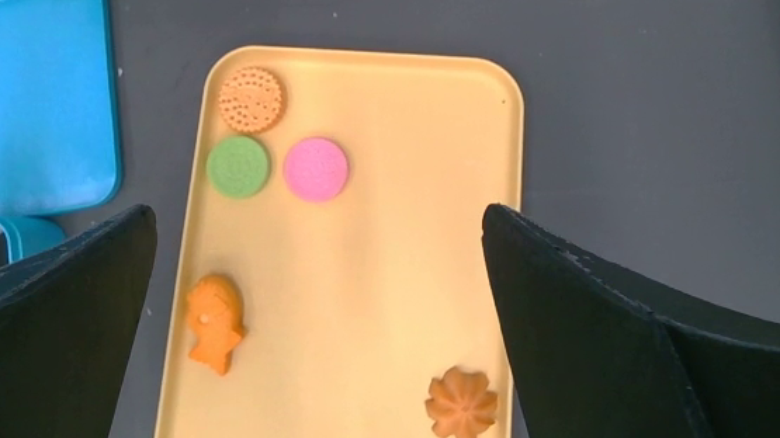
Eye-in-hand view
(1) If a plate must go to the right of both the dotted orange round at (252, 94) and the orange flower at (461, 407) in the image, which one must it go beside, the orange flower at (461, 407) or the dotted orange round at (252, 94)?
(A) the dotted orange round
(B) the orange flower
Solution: B
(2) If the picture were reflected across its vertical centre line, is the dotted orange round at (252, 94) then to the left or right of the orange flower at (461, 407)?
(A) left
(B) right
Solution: B
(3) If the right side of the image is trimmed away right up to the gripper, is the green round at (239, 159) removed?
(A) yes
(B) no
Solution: B
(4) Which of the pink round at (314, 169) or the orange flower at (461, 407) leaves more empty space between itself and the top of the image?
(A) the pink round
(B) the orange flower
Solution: B
